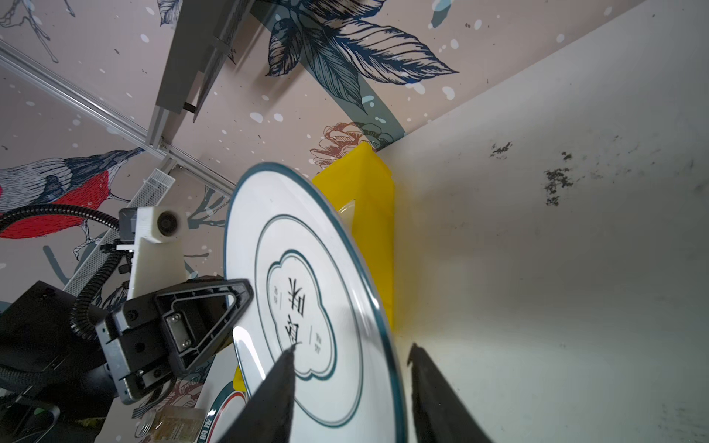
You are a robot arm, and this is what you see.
Straight-line range from the fingertips to the thin-rimmed white plate seen at (289, 245): 7 cm.
